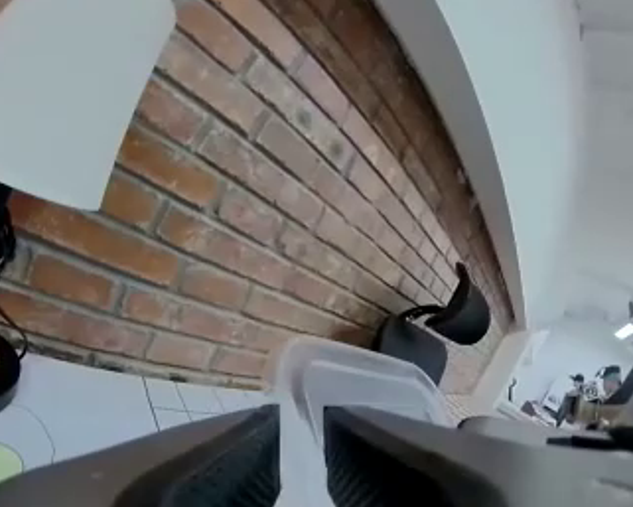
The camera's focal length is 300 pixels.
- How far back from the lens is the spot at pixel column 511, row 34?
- Roughly 52.7 cm from the viewpoint.
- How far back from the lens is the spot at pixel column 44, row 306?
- Roughly 27.7 cm from the viewpoint.
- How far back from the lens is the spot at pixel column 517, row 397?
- Roughly 383.8 cm from the viewpoint.
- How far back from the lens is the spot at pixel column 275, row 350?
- Roughly 55.7 cm from the viewpoint.
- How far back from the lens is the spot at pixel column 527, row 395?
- Roughly 379.4 cm from the viewpoint.
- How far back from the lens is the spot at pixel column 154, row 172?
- Roughly 32.8 cm from the viewpoint.
